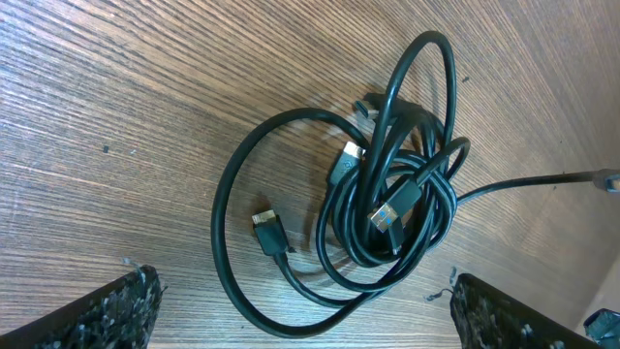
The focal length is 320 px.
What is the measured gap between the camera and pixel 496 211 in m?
0.31

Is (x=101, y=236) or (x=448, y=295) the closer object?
(x=101, y=236)

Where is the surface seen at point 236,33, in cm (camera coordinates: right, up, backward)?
(-3.3, 6.3, -13.9)

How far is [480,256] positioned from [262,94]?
29.5cm

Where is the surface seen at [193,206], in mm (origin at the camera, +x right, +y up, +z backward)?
(-58, -15, -154)

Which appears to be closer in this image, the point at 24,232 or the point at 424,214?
the point at 24,232

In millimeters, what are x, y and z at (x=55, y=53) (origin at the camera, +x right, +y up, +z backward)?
(-91, 43, -111)

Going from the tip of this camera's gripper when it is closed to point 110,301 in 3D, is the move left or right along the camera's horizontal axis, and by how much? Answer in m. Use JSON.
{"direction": "left", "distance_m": 0.046}

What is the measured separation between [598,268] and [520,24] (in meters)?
0.59

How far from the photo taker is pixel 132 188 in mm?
137

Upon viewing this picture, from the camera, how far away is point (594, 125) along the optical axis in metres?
0.37

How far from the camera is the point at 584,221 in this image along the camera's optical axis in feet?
1.52

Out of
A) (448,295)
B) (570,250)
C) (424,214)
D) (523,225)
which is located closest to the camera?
(424,214)

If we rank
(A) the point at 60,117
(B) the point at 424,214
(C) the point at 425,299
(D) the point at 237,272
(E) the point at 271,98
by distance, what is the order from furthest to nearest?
(C) the point at 425,299 → (B) the point at 424,214 → (D) the point at 237,272 → (E) the point at 271,98 → (A) the point at 60,117

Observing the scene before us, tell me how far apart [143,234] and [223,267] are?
49 millimetres

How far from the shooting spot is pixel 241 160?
13.7 centimetres

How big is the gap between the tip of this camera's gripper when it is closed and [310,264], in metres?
0.11

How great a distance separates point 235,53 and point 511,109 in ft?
0.80

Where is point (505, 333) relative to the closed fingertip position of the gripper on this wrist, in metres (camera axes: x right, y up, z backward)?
(0.046, -0.003, 0.024)

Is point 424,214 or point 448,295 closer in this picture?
point 424,214

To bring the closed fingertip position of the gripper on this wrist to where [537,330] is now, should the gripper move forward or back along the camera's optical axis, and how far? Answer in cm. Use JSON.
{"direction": "back", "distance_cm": 3.2}

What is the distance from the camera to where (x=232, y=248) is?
17.3cm

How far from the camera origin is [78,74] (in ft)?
0.38

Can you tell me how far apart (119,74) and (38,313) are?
108mm

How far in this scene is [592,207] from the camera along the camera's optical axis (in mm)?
462

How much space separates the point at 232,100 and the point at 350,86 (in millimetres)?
69

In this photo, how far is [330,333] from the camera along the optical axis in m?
0.24
